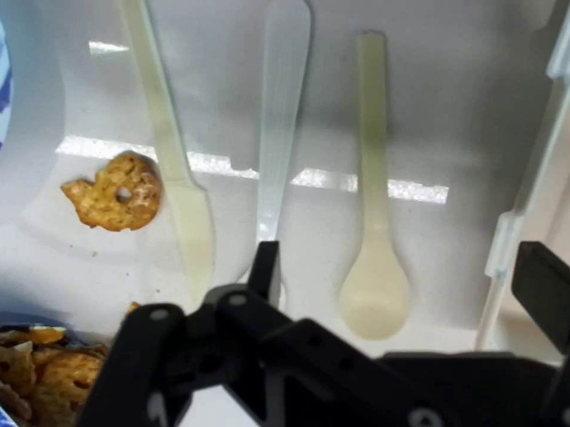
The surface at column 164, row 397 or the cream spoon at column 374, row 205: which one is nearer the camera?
the surface at column 164, row 397

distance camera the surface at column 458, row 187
approx. 0.198 metres

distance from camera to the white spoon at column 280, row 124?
approx. 0.187 metres

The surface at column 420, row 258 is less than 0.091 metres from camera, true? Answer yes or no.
no

